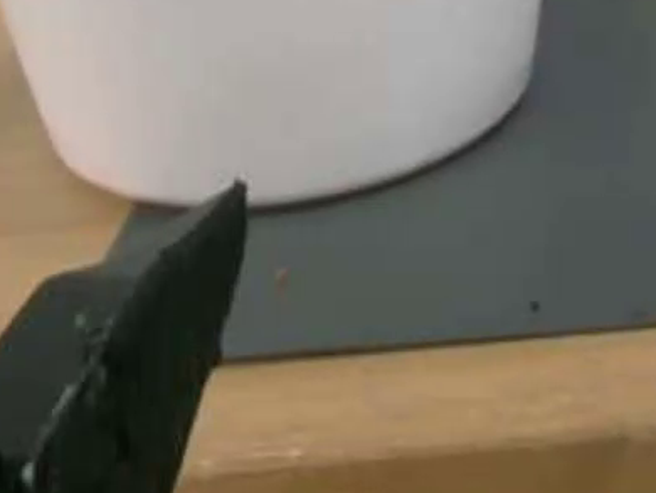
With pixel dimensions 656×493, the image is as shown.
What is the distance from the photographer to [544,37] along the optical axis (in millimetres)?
360

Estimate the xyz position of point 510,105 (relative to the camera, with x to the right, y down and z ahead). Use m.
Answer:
(0.069, -0.040, 0.303)

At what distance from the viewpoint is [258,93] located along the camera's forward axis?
0.254m

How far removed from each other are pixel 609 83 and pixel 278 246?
14.7cm

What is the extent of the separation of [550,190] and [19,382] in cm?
20.0

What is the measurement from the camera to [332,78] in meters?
0.254

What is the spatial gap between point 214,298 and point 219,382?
105 millimetres

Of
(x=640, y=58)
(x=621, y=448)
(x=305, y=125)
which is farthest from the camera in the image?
(x=640, y=58)

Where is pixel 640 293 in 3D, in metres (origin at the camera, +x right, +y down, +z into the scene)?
(0.087, 0.010, 0.216)

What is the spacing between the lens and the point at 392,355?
22.1 centimetres

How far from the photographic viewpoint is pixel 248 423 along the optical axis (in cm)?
21.5

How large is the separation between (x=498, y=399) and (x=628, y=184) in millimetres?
90

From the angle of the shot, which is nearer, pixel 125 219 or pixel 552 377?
pixel 552 377

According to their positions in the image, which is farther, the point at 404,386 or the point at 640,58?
the point at 640,58

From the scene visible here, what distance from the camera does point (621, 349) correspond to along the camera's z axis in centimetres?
20.5

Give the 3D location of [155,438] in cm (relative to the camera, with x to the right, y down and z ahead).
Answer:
(-2.1, 1.8, 10.8)

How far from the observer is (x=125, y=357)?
0.100 meters

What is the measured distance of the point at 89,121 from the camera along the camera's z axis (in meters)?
0.279

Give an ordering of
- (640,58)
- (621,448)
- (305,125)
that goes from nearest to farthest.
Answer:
(621,448) → (305,125) → (640,58)

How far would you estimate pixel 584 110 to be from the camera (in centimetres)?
30.2

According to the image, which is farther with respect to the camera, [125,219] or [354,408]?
[125,219]

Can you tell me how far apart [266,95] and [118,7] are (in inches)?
1.74

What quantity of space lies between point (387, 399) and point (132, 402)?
0.383 feet
